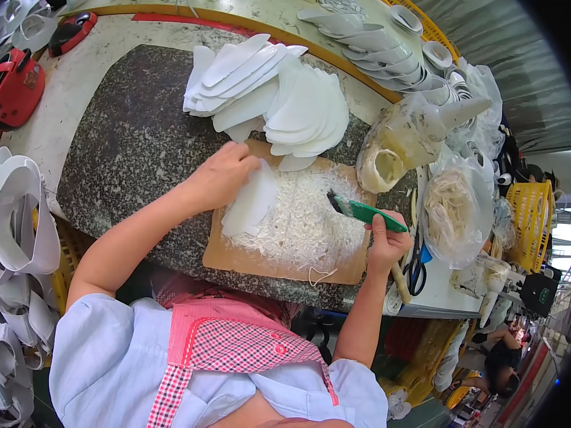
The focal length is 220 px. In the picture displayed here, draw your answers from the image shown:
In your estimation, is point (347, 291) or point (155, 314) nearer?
point (155, 314)

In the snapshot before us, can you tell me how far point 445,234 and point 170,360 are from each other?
57.0 centimetres

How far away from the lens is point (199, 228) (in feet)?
1.060

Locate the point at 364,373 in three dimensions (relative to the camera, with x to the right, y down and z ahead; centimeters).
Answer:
(12.5, 23.1, 24.5)

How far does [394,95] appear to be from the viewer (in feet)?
1.502

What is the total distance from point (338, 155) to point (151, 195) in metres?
0.331

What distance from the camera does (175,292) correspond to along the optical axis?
372mm

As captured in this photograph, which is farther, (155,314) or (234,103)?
(234,103)

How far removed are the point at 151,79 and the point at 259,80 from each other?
0.196 metres

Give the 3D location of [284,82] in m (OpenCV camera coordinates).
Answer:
(0.004, -0.200, 0.292)

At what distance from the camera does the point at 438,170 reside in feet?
1.471

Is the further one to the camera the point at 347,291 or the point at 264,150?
the point at 347,291

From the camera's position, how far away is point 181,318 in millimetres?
216

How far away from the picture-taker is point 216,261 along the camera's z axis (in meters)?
0.326

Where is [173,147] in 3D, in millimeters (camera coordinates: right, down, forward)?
(-175, -108, 304)

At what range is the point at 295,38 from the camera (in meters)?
0.364

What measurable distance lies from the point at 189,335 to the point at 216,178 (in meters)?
0.188

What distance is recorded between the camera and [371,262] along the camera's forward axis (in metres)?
0.299

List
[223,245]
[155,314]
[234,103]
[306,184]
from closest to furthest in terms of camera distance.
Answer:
[155,314], [234,103], [223,245], [306,184]

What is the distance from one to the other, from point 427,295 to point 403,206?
0.303 metres

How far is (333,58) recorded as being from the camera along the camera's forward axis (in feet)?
1.320

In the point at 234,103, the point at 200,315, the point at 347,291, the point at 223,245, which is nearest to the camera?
the point at 200,315

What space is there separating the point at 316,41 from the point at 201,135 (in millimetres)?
334
